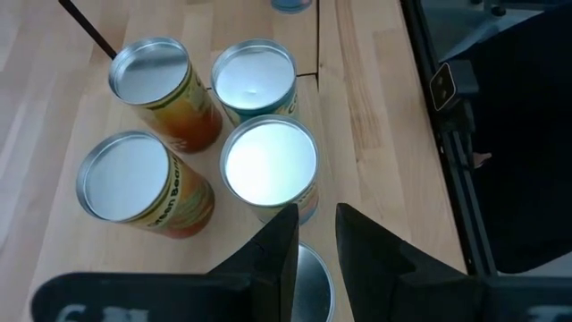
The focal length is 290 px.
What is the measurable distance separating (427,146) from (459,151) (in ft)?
0.114

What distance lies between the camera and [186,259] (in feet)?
0.933

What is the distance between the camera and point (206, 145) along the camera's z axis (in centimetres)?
31.4

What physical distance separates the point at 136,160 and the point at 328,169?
206mm

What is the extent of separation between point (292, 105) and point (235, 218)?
128 millimetres

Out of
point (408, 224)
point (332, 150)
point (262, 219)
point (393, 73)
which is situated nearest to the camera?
point (262, 219)

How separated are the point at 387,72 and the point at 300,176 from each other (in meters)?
0.261

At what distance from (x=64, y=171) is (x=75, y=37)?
0.769 ft

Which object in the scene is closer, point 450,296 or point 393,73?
point 450,296

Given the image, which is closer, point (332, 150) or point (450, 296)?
point (450, 296)

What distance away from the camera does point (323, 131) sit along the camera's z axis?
1.177ft

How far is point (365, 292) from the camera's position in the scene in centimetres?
7.4

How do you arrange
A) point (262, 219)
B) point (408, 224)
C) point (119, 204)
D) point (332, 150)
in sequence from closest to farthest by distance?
point (119, 204), point (262, 219), point (408, 224), point (332, 150)

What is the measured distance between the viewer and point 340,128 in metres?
0.359

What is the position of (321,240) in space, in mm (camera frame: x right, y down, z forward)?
(35, 82, 311)

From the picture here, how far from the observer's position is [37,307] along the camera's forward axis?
0.037 meters

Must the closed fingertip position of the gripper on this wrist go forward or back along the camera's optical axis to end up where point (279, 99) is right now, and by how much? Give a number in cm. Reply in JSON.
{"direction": "forward", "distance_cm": 10.7}

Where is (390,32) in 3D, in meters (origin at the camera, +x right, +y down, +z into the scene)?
(0.144, -0.186, 0.408)

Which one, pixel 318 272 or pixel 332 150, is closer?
pixel 318 272

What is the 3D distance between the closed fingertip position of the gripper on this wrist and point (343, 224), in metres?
0.021

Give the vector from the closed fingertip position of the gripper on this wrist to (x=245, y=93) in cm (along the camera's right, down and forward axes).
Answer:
(-4.3, -7.3, 11.3)

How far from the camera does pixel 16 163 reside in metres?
0.380

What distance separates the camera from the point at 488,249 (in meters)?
0.291

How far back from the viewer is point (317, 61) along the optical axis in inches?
15.75

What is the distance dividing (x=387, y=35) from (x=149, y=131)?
0.352 m

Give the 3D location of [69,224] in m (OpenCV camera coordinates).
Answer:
(-0.263, 0.072, 0.343)

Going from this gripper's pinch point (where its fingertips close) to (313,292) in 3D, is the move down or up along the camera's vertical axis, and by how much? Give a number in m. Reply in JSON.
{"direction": "down", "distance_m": 0.093}
